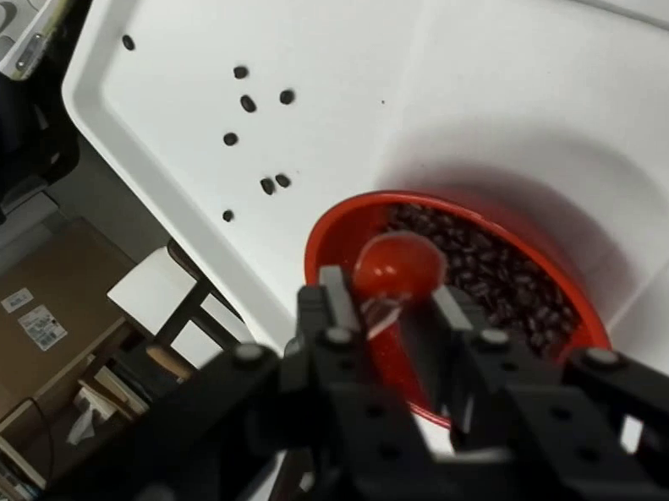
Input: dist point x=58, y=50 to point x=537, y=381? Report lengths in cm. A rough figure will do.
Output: 97
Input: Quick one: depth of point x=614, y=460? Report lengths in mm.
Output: 94
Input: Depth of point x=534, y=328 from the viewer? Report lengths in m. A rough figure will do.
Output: 0.33
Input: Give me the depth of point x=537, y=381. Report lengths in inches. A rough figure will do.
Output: 5
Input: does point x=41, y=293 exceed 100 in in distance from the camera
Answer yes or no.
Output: No
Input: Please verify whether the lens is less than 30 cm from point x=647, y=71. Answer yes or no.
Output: Yes
